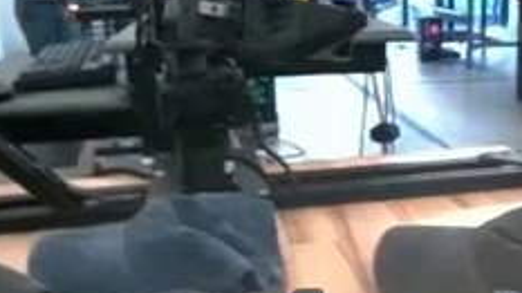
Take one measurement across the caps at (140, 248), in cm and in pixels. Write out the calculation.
True span ≈ 19.6 cm
Edges: (29, 255), (277, 240)
Span in the image = sqrt((277 - 29)^2 + (255 - 240)^2) = 248 px
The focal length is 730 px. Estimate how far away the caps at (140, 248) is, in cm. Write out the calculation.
Depth = focal length * true span / span in the image = 730 * 19.6 / 248 = 57.7 cm
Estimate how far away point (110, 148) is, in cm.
106.3
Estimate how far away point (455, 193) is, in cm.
81.4
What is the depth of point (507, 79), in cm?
527.2
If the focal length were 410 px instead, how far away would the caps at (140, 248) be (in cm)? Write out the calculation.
Depth = focal length * true span / span in the image = 410 * 19.6 / 248 = 32.4 cm
